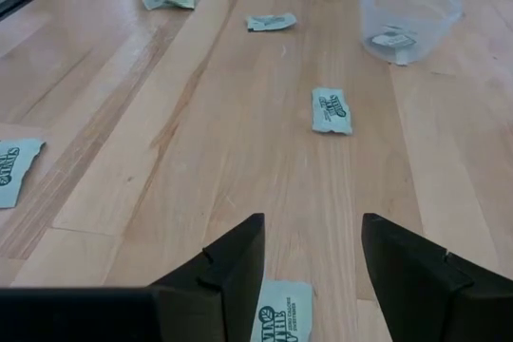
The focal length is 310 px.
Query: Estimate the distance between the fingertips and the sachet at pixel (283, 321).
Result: 0.086 meters
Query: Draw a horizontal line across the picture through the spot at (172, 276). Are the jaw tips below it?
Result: no
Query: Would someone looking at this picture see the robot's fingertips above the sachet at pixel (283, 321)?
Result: yes
